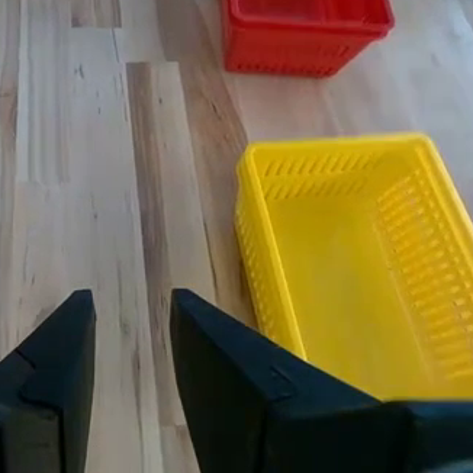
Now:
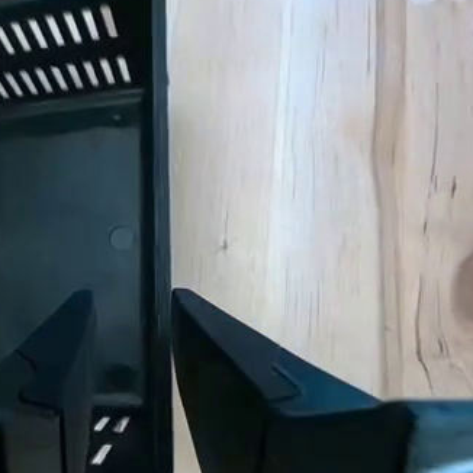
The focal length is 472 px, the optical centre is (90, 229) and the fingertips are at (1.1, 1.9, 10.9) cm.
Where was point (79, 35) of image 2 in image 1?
out of view
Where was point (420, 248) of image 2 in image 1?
[17, 314]
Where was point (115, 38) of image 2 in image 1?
out of view
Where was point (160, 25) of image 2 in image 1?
out of view
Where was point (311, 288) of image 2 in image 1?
out of view
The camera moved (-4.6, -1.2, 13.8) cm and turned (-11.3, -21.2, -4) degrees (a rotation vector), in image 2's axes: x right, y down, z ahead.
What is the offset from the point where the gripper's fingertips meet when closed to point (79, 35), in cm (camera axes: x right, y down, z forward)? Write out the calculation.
In image 1: out of view, so can't triangulate
Depth: about 17.0 cm
Right of the camera = (x - centre x) * depth / focal length = (79 - 90) * 17.0 / 472 = -0.4 cm
Down from the camera = (y - centre y) * depth / focal length = (35 - 229) * 17.0 / 472 = -7.0 cm
From the fingertips = (right, down, depth) - fingertips = (-0.4, -7.0, 17.0) - (1.1, 1.9, 10.9) = (-1.5, -8.9, 6.1) cm
If I closed now, would that point be between the fingertips? no
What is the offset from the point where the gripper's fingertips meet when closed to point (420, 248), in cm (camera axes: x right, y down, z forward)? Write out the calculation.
In image 1: (17, 314)
Lens distortion: small
Corrected for the turn = (17, 314) rotated by (11.3, 21.2, 4) degrees = (192, 220)
Disparity in x = 192 - 420 = -228 px
Pixels from centre = 192 - 90 = 102 px
Depth = (focal length * move right - pixels from centre * move ahead) / disparity = (472 * (-4.6) - 102 * 13.8) / (-228) = (-2171.2 - 1407.6) / (-228) = -3578.8 / (-228) = 15.7 cm
Right of the camera = (x - centre x) * depth / focal length = (420 - 90) * 15.7 / 472 = 11.0 cm
Down from the camera = (y - centre y) * depth / focal length = (248 - 229) * 15.7 / 472 = 0.6 cm
From the fingertips = (right, down, depth) - fingertips = (11.0, 0.6, 15.7) - (1.1, 1.9, 10.9) = (9.9, -1.3, 4.8) cm
If I closed now, would that point be between the fingertips? no
